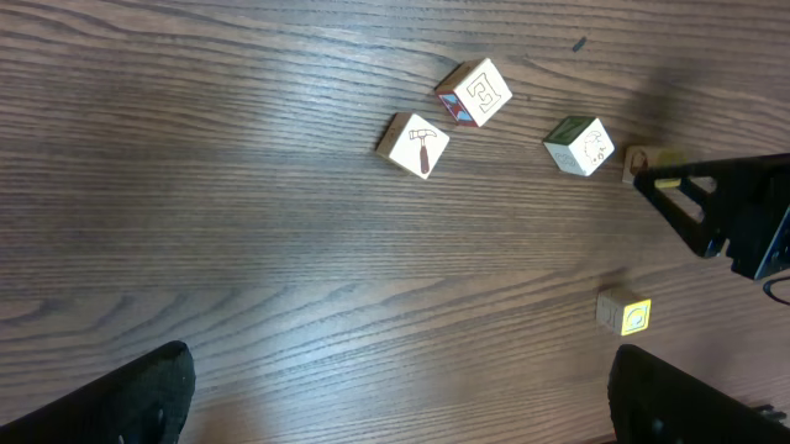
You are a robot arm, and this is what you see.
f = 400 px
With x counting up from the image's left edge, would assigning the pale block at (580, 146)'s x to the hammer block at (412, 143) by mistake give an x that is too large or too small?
too large

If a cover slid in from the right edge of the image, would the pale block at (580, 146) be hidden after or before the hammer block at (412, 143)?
before

